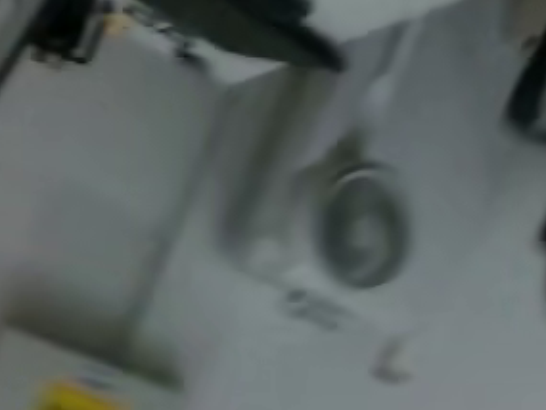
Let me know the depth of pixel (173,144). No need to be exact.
Approximately 351 cm
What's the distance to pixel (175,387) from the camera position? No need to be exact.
Approximately 360 cm
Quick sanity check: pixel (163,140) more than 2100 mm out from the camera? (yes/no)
Yes
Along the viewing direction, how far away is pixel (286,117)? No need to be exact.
Approximately 322 cm
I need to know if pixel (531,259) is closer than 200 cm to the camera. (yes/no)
No
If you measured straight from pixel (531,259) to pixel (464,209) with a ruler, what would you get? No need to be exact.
Approximately 53 cm
